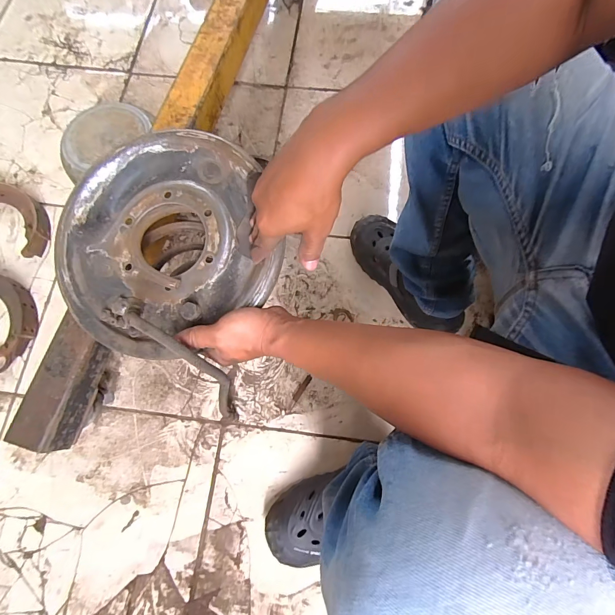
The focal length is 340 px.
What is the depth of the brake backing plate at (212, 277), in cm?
39.1
